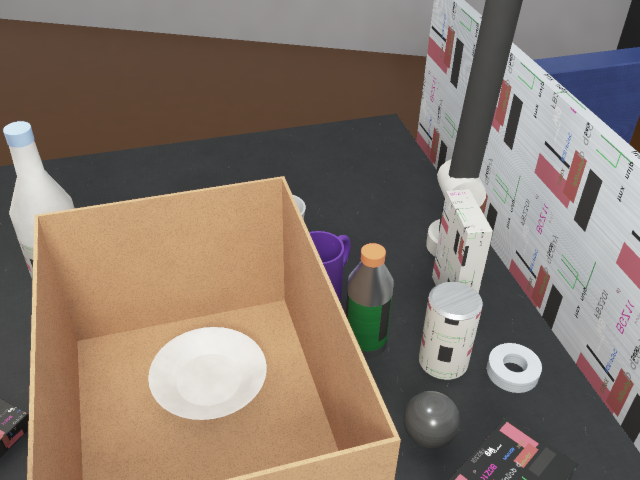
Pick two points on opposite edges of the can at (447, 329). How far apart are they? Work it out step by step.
True size ≈ 6.2 cm
Endpoints: (424, 325), (474, 335)
Size in the image = √((474 - 424)² + (335 - 325)²) = 51 px
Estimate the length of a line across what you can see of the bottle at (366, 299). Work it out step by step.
True size ≈ 5.6 cm
Endpoints: (347, 298), (391, 302)
Size in the image = √((391 - 347)² + (302 - 298)²) = 44 px
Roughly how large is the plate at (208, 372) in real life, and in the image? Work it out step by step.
True size ≈ 14.7 cm
Endpoints: (149, 381), (265, 365)
Size in the image = √((265 - 149)² + (381 - 365)²) = 117 px
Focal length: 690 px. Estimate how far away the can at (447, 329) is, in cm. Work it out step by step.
Depth = focal length · true size / size in the image = 690 · 6.2 / 51 = 83.9 cm
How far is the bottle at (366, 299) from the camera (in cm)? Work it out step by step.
Depth = focal length · true size / size in the image = 690 · 5.6 / 44 = 87.8 cm
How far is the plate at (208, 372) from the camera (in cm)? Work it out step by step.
Depth = focal length · true size / size in the image = 690 · 14.7 / 117 = 86.7 cm
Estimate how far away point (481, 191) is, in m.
1.004
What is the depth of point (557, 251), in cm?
104.1
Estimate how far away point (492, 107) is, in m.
0.928
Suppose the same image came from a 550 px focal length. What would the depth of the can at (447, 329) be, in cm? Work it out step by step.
Depth = focal length · true size / size in the image = 550 · 6.2 / 51 = 66.9 cm
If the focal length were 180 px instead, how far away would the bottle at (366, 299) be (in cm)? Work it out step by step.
Depth = focal length · true size / size in the image = 180 · 5.6 / 44 = 22.9 cm
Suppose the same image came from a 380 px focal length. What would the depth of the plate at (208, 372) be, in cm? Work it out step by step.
Depth = focal length · true size / size in the image = 380 · 14.7 / 117 = 47.7 cm
